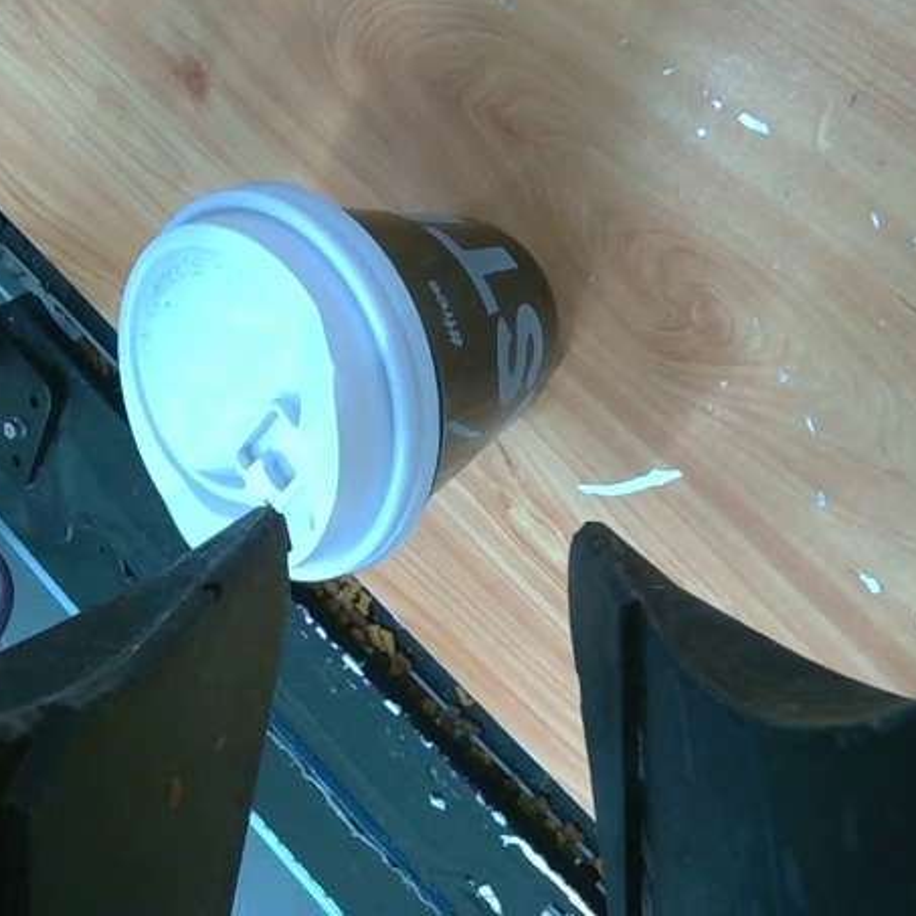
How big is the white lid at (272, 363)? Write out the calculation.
Physical size: about 8.6 cm
Endpoints: (219, 192), (338, 574)
Size in pixels = sqrt((338 - 219)^2 + (574 - 192)^2) = 400 px
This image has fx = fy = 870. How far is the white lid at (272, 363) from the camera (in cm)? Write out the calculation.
Distance = focal length * physical size / size in pixels = 870 * 8.6 / 400 = 18.7 cm
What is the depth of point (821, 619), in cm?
24.5
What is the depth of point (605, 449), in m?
0.265
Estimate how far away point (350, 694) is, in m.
0.357
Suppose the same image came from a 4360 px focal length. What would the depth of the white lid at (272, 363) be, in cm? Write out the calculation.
Distance = focal length * physical size / size in pixels = 4360 * 8.6 / 400 = 93.7 cm
